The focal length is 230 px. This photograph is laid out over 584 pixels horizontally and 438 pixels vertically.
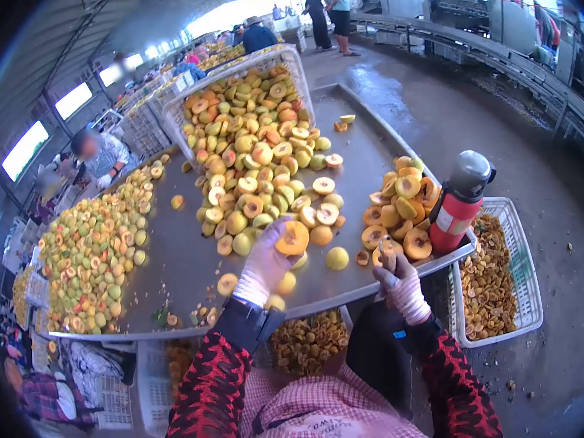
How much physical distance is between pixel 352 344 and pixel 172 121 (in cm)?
94.3

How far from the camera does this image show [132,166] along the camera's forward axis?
145.0 centimetres

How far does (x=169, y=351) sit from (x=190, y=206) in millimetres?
695

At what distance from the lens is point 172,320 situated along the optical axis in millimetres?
557

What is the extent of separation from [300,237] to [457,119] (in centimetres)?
194.3

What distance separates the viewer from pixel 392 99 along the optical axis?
5.198 feet

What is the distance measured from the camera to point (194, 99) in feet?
2.596

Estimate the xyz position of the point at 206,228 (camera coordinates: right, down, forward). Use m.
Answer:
(-0.286, 0.031, 0.717)

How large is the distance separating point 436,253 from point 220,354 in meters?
0.498

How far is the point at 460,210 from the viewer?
0.336 meters

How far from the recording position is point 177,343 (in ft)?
2.606

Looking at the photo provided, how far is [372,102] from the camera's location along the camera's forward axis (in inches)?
63.85

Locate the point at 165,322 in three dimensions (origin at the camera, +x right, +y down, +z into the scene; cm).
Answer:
(-39.4, 30.8, 55.5)

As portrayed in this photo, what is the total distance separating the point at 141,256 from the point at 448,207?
100.5 cm

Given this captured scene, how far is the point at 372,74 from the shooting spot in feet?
6.438

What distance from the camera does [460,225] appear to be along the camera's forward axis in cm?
35.5

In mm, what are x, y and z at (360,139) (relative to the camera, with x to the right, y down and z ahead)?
(255, -306, 795)

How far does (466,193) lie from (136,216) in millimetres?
1235
